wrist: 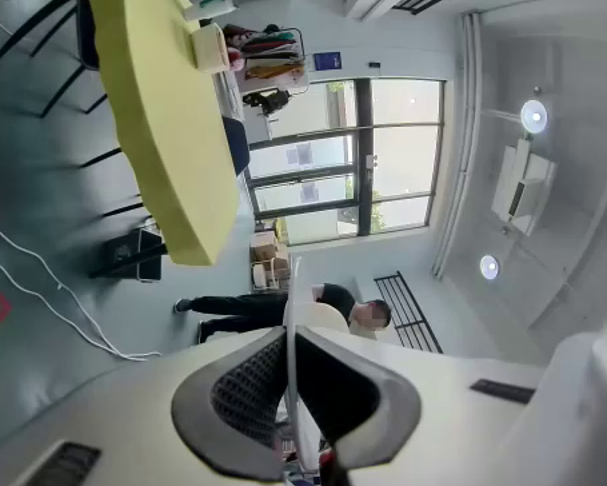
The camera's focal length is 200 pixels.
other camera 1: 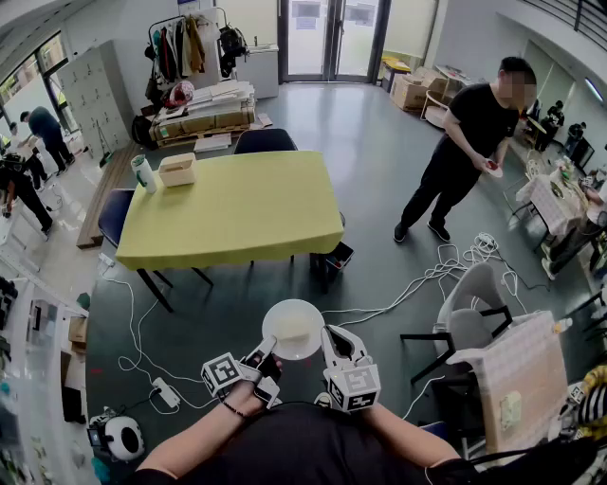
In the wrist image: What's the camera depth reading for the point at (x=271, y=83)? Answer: approximately 2.55 m
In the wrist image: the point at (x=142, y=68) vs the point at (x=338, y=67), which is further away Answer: the point at (x=338, y=67)
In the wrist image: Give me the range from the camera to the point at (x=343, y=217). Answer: approximately 4.78 m
